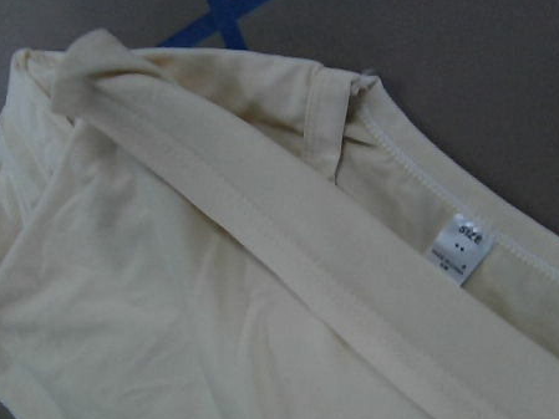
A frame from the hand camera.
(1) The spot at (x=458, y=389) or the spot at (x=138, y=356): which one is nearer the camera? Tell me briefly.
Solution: The spot at (x=458, y=389), I think.
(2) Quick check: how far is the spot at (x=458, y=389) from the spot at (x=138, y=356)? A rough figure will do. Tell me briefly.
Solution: Somewhere around 17cm.
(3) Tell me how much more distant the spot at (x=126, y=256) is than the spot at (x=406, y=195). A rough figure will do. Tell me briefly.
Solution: Something like 5cm.
